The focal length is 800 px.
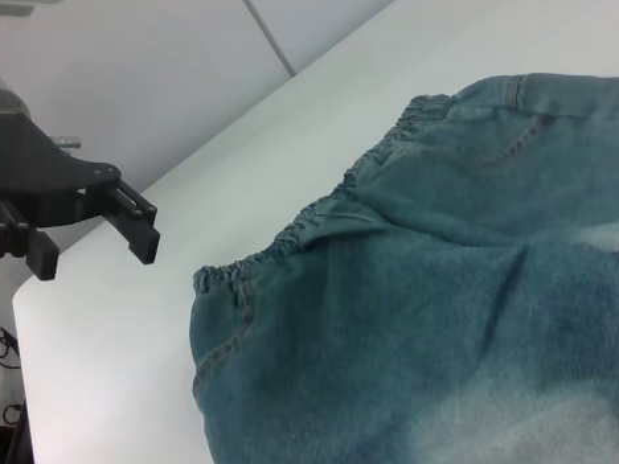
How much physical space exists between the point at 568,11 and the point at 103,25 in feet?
1.552

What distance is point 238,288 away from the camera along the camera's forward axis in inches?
22.58

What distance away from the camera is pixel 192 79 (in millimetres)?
924

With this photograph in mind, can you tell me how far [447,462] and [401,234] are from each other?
0.190 meters

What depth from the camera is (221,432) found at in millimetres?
488

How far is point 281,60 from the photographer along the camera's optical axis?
3.146ft

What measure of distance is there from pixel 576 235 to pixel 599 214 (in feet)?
0.072

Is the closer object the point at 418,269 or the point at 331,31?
the point at 418,269

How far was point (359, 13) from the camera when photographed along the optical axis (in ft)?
3.202

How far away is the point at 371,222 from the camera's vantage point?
56.3 centimetres

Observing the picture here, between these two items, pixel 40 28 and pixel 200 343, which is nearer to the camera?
pixel 200 343

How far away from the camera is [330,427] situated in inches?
17.64

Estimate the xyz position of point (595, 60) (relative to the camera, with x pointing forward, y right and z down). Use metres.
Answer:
(0.606, 0.214, -0.129)

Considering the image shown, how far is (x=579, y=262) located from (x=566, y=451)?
0.298 feet

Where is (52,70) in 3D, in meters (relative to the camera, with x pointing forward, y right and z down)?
(0.856, -0.276, -0.173)

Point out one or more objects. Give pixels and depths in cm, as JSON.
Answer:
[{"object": "waistband", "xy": [311, 228], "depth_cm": 59.1}]

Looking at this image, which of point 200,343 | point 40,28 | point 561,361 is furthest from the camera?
point 40,28

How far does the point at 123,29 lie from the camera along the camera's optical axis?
86.9 centimetres
